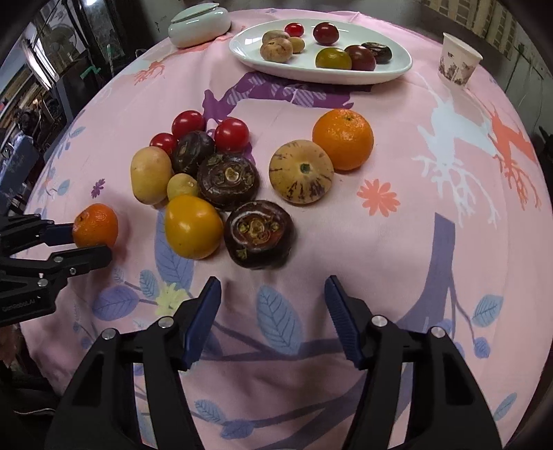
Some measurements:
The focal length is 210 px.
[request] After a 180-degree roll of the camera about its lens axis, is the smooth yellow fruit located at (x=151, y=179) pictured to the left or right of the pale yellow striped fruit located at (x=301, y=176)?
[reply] right
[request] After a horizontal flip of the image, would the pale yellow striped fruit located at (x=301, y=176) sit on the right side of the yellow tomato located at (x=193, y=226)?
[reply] no
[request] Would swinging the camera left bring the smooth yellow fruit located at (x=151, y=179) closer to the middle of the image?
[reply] yes
